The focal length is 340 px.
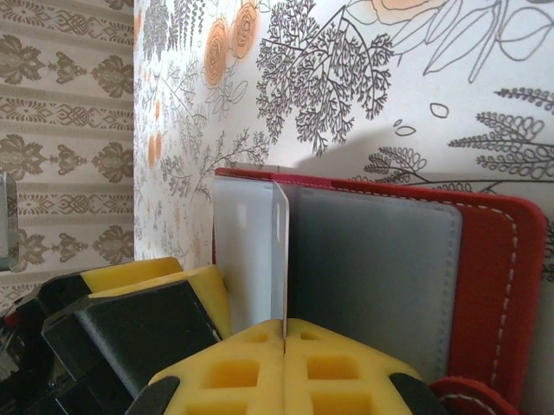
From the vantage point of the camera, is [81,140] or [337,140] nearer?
[337,140]

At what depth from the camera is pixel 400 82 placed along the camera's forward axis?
0.292 ft

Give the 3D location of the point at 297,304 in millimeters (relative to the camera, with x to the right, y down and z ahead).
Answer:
(6, 34, 118)

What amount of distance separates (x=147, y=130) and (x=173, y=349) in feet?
1.128

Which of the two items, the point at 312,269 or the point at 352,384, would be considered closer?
the point at 352,384

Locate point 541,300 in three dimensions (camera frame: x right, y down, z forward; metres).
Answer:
(0.049, 0.017, 0.062)

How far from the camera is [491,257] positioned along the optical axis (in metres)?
0.063

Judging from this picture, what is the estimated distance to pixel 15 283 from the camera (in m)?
0.515

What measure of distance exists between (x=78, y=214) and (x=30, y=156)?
4.36 inches

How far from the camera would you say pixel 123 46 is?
1.825 ft

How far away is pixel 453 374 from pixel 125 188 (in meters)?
0.600

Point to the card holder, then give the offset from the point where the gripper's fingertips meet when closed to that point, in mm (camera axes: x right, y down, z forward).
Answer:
(493,258), offset (39, -26, -31)

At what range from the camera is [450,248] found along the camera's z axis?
0.069 metres

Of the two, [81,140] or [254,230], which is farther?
[81,140]

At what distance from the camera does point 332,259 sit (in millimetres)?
101

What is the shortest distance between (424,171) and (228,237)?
93 millimetres

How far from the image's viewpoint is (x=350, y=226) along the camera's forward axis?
9.4 cm

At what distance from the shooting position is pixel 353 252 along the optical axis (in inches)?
3.65
